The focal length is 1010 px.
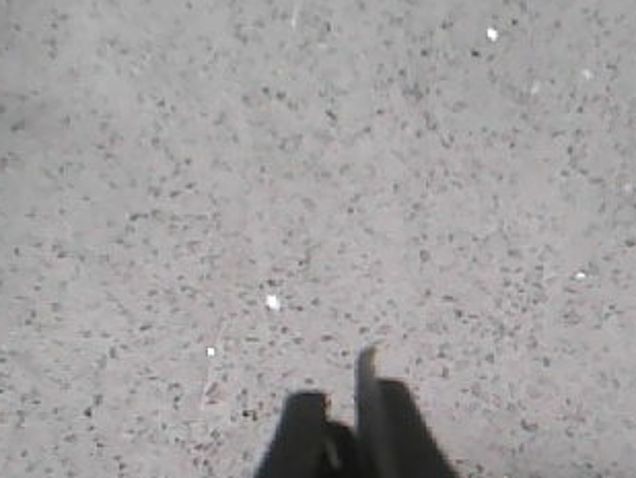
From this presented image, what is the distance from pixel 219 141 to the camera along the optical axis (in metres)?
0.302

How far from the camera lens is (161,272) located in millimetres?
283

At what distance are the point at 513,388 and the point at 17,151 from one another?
6.31 inches

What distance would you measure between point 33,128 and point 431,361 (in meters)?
0.140

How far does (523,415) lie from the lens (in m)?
0.258

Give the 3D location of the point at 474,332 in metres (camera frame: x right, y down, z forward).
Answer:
(0.041, 0.025, 0.269)

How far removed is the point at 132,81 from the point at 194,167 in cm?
3.9

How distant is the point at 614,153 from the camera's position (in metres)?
0.292

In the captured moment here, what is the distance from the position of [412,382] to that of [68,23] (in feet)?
0.534

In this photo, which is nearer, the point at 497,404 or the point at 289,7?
the point at 497,404

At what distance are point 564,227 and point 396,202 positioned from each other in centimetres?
4.8

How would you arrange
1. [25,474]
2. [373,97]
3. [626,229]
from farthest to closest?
[373,97] > [626,229] > [25,474]

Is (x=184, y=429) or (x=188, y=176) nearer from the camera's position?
(x=184, y=429)

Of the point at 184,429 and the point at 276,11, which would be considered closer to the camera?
the point at 184,429

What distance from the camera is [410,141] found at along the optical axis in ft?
0.979

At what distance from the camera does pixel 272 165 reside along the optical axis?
297mm

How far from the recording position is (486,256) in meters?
0.279

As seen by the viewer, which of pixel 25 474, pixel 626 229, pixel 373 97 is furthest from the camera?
pixel 373 97

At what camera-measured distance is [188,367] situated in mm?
269

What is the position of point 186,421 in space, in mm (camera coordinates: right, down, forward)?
(-34, 46, 263)

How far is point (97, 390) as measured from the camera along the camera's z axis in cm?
26.8

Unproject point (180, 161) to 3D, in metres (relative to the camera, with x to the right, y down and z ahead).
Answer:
(-0.041, -0.023, 0.300)

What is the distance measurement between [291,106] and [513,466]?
124 millimetres
